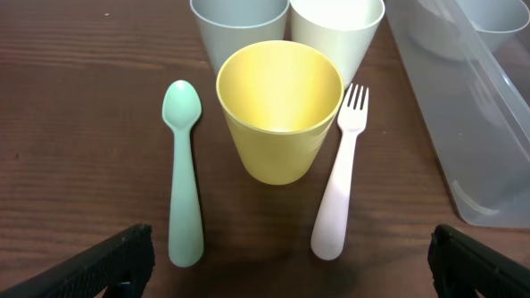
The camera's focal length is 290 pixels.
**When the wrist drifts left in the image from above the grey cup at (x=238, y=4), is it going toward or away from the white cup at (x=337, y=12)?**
away from

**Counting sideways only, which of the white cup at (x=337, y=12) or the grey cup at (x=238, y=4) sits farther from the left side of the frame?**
the white cup

